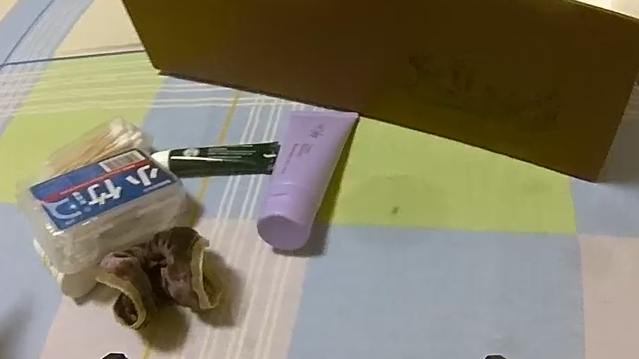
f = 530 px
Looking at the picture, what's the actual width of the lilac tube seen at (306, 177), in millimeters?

Somewhere near 32 mm.

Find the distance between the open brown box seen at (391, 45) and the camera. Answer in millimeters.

The camera is 271 mm from the open brown box seen at (391, 45).

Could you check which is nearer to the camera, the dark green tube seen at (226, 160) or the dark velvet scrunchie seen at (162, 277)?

The dark velvet scrunchie is nearer.

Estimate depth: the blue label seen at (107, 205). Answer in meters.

0.266 m or so.

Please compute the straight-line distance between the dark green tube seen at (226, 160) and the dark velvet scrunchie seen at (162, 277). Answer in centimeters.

Best guess: 9.3 cm.

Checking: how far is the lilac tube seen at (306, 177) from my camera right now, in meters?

About 0.284 m from the camera.

